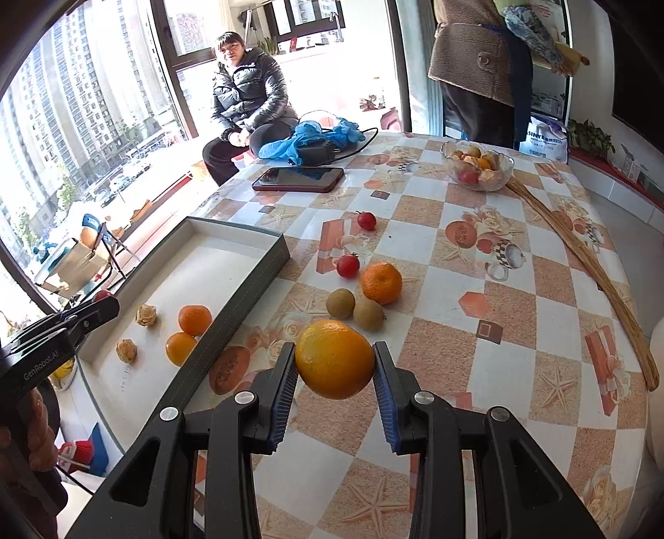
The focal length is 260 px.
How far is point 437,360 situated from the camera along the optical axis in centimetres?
19.1

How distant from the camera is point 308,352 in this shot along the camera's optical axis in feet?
0.339

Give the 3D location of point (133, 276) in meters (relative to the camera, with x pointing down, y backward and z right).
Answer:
(-0.010, -0.287, -0.290)

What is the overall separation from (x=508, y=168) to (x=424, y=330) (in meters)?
0.292

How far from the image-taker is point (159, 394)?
19.8 centimetres

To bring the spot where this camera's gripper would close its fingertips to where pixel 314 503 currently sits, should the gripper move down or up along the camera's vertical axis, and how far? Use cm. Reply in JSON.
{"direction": "down", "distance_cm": 12.1}

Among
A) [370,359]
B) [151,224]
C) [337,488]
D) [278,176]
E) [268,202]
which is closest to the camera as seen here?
[370,359]

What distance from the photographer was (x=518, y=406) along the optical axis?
5.86 inches

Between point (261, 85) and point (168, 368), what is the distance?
1428 mm

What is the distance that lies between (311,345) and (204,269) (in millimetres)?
265

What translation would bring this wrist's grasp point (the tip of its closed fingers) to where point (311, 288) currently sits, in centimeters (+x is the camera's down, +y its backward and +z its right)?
(-3.2, -13.1, -2.4)

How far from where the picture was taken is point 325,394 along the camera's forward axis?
10.2 centimetres

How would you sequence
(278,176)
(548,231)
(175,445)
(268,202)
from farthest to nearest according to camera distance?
(278,176)
(268,202)
(548,231)
(175,445)

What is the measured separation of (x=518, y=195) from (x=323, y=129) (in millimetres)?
415

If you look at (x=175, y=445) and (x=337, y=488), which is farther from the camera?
(x=337, y=488)

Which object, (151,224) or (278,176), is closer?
(278,176)

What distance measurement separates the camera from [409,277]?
0.251 meters

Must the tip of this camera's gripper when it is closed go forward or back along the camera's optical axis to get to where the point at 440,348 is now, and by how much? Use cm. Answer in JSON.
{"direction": "forward", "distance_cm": 6.8}

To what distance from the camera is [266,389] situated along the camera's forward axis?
0.265 feet

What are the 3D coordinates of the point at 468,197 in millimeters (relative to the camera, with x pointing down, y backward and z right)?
(-127, -326, 197)

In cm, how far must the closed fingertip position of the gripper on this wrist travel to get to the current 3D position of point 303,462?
10.3

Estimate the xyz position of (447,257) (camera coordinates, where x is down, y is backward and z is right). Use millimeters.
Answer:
(-29, -259, 122)

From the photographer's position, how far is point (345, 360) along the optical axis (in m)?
0.099

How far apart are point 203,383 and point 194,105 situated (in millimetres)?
2245

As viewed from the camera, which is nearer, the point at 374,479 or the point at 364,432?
the point at 374,479

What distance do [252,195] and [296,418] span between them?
37.6 cm

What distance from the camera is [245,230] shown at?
0.306 metres
